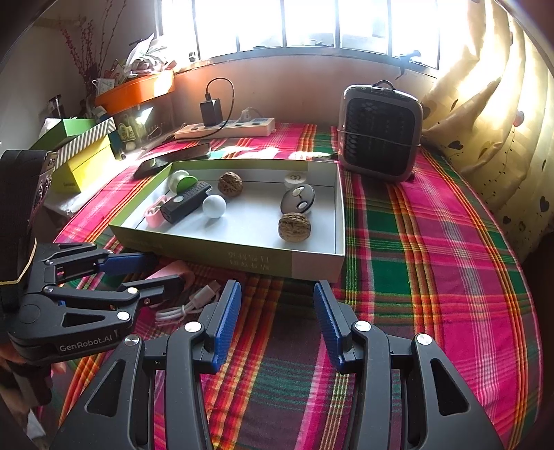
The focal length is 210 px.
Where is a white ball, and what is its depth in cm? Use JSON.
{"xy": [214, 207], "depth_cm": 22.3}
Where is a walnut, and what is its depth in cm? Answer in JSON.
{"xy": [295, 228], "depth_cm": 18.7}
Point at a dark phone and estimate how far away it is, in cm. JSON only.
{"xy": [149, 168], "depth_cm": 34.7}
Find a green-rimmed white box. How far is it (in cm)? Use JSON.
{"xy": [228, 247], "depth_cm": 15.9}
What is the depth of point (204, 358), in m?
0.06
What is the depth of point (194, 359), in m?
0.06
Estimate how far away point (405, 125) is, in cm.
20.9
